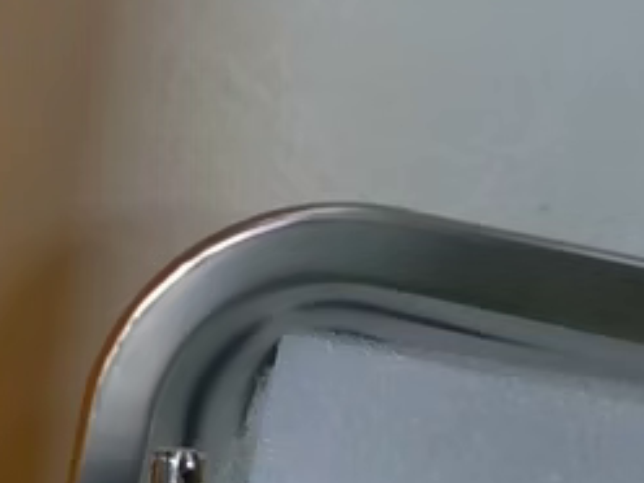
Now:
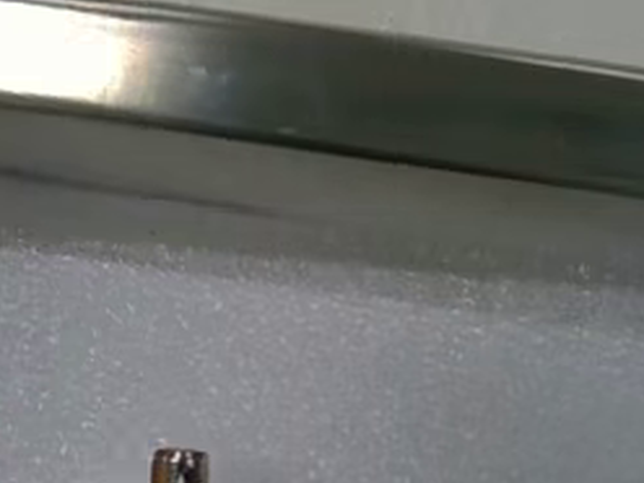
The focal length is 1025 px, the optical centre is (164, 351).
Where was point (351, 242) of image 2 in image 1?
[583, 358]
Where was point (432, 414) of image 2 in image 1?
[624, 475]
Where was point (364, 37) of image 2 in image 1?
[633, 263]
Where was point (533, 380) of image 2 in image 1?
out of view
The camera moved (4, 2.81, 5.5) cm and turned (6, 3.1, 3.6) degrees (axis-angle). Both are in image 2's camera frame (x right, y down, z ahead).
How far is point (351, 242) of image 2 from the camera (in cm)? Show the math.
Same point in image 1: (583, 358)
Lens distortion: small
With the camera's turn undone = (583, 358) rotated by (-6, -3.1, -3.6) degrees = (524, 440)
Shift in y = 440 − 242 = 198 px
Pixels from centre = 440 − 351 = 89 px
Depth = (focal length × move down − pixels from centre × move ahead) ÷ shift = (1025 × 2.81 − 89 × 5.5) ÷ 198 = (2880.25 − 489.5) ÷ 198 = 2390.75 ÷ 198 = 12.1 cm
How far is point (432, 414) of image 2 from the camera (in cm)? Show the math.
Same point in image 1: (624, 475)
Lens distortion: small
With the camera's turn undone = (624, 475) rotated by (-6, -3.1, -3.6) degrees = (576, 554)
Shift in x = 576 − 432 = 144 px
Pixels from centre = 576 − 164 = 412 px
Depth = (focal length × move right − pixels from centre × move ahead) ÷ shift = (1025 × 4 − 412 × 5.5) ÷ 144 = (4100 − 2266) ÷ 144 = 1834 ÷ 144 = 12.7 cm
